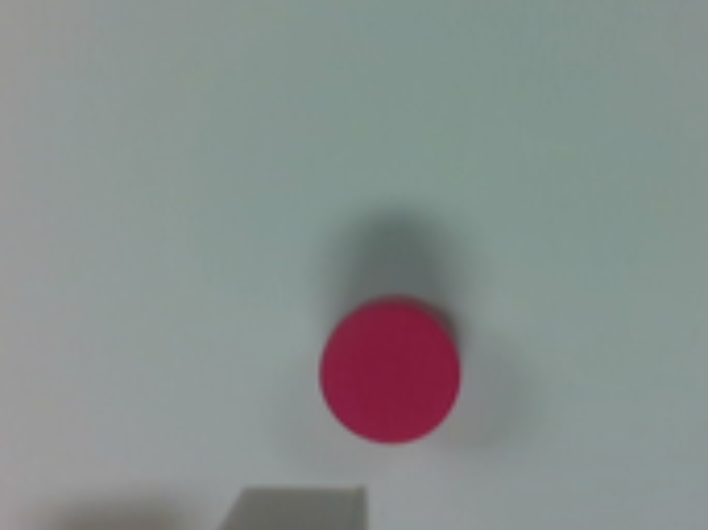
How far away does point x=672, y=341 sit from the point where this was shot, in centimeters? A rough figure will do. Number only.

33

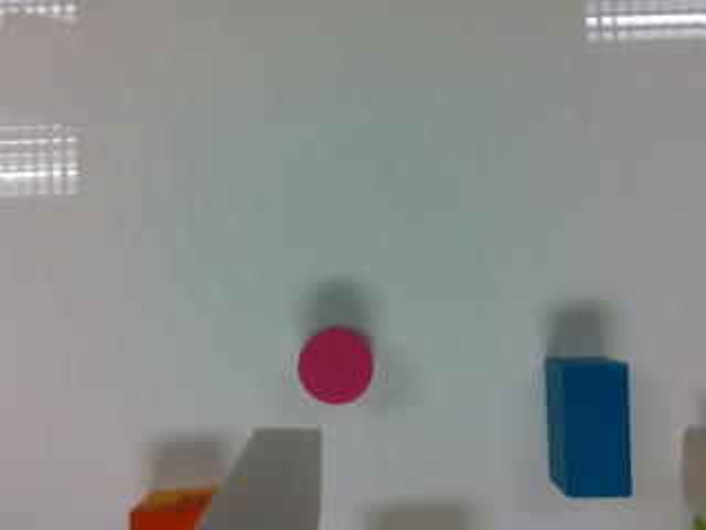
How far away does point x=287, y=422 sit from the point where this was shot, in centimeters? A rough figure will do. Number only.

33

